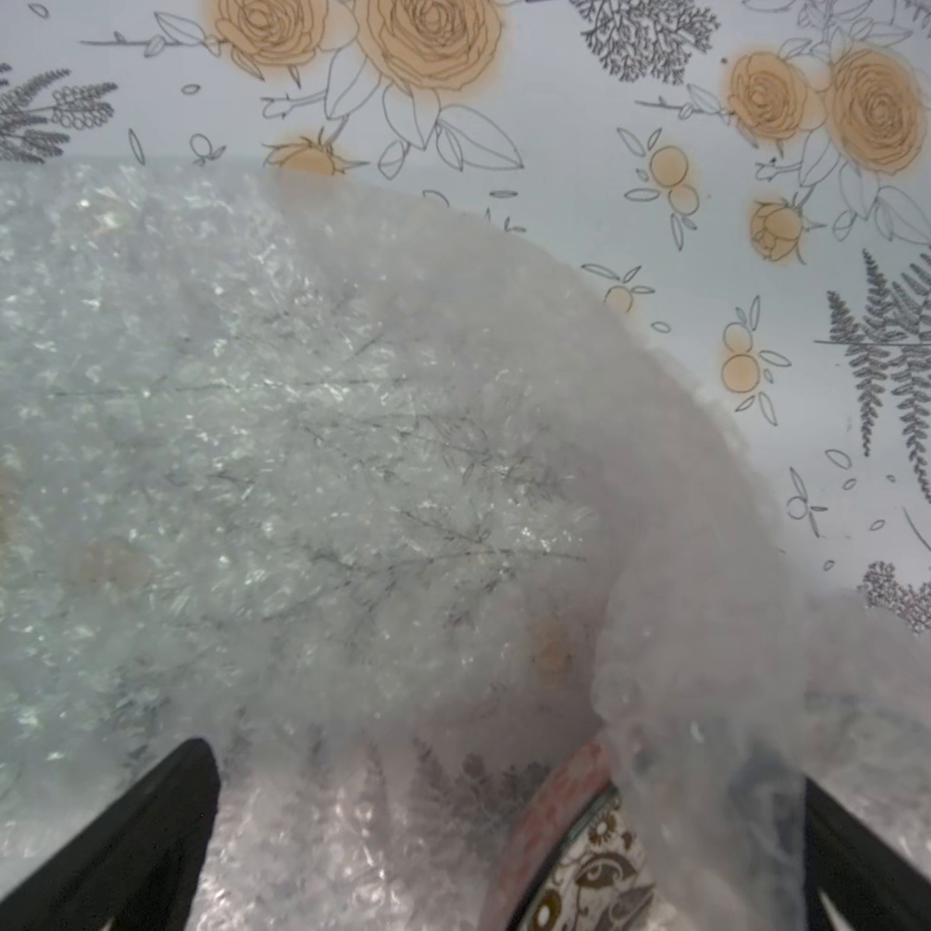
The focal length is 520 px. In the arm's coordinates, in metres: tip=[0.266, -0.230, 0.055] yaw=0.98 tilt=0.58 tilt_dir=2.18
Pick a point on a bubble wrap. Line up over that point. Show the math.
Bubble wrap: at (169, 454)
Going straight down, the gripper lands at: (429, 684)
Gap right in the image ≈ -0.062 m
Gap up in the image ≈ 0.055 m
Image right, in the arm's axes = (cos(yaw), sin(yaw)) = (cos(0.98), sin(0.98)) = (0.557, 0.830)
Image up, in the arm's axes = (-sin(yaw), cos(yaw)) = (-0.830, 0.557)
Move = gap right × image right + gap up × image up = -0.062 × (0.557, 0.830) + 0.055 × (-0.830, 0.557) = (-0.080, -0.021) m
Target = tip + move = (0.266, -0.230) + (-0.080, -0.021) = (0.186, -0.251) m
Length of the move = √((-0.080)² + (-0.021)²) = 0.083 m
Lined up before moving (within 0.02 m)? 0.083 ≥ 0.02, so no
